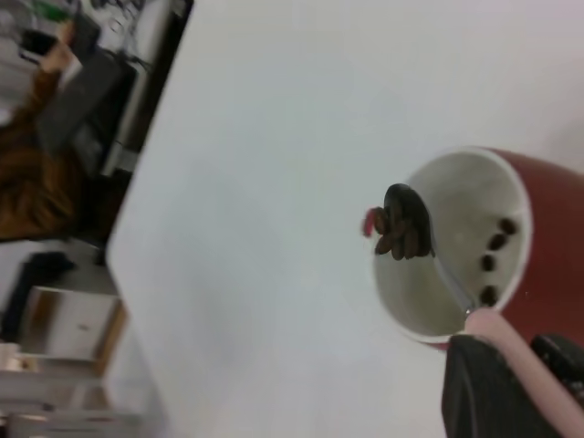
Of the red cup at column 551, row 214 and point column 34, row 279, the lower depth value goes to the red cup at column 551, row 214.
Between point column 50, row 389 and point column 305, row 174, the nearer to the camera turns out to be point column 305, row 174.
The camera depth at point column 387, row 151 is 0.391 m.
The nearer to the camera, of point column 112, row 186 and point column 347, row 68, is point column 347, row 68.
